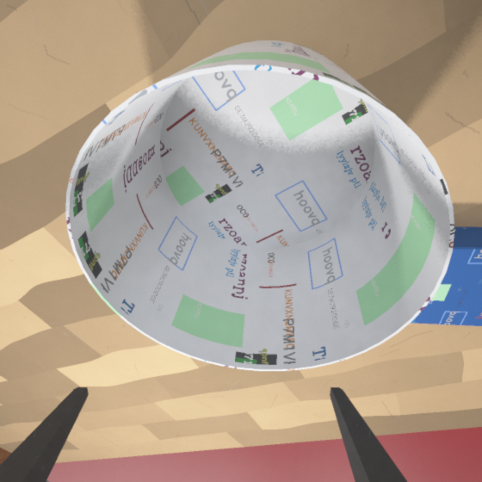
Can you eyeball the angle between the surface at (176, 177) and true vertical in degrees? 90
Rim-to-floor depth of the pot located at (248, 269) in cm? 8.1
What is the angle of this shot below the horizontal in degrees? 52
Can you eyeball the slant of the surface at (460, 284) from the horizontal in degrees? 0
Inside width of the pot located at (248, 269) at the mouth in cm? 12.1
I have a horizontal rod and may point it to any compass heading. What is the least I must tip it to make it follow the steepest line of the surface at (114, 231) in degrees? 87
